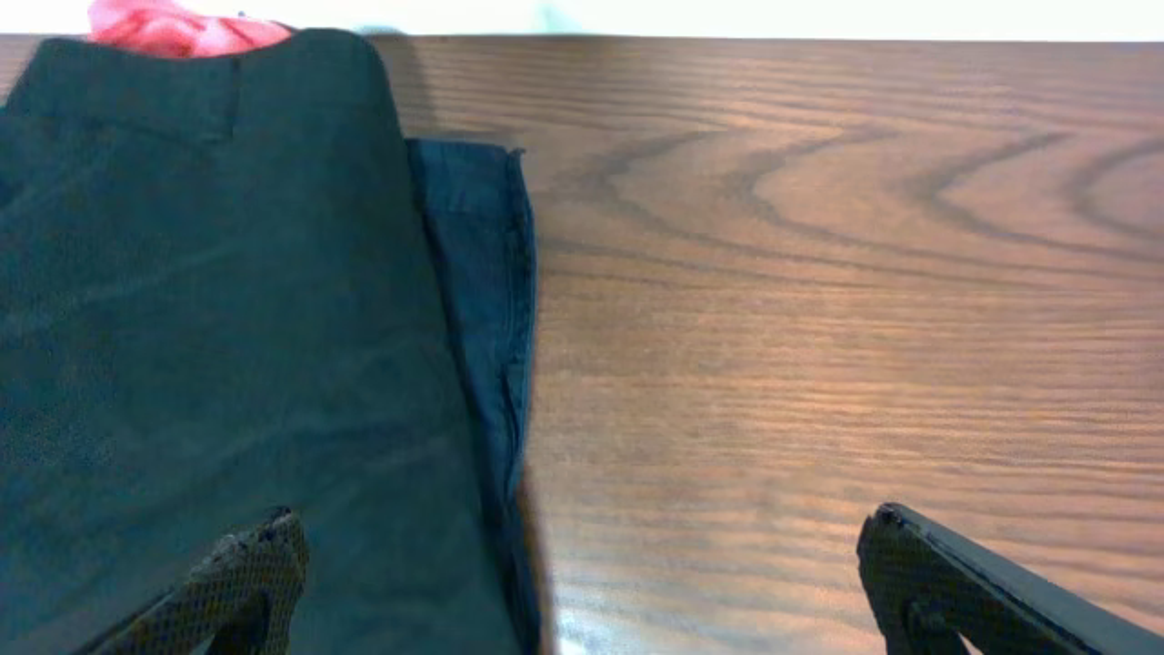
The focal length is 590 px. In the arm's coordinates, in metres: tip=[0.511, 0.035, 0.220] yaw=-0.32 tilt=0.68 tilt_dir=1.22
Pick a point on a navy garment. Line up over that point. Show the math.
Navy garment: pixel (477, 312)
Spot straight below the gripper: (571, 483)
Offset right in the image ≈ -0.047 m
Offset up in the image ≈ 0.080 m
Image right, in the arm's axes = (cos(yaw), sin(yaw)) = (cos(-0.32), sin(-0.32)) = (0.949, -0.315)
Image up, in the arm's axes = (-sin(yaw), cos(yaw)) = (0.315, 0.949)
Move = offset right * image right + offset up * image up = -0.047 * (0.949, -0.315) + 0.080 * (0.315, 0.949) = (-0.019, 0.091) m
Target = tip + move = (0.511, 0.035) + (-0.019, 0.091) = (0.492, 0.126) m
Distance to move = sqrt((-0.019)^2 + 0.091^2) = 0.093 m
Already lined up (within 0.02 m)? 0.093 >= 0.02, so no
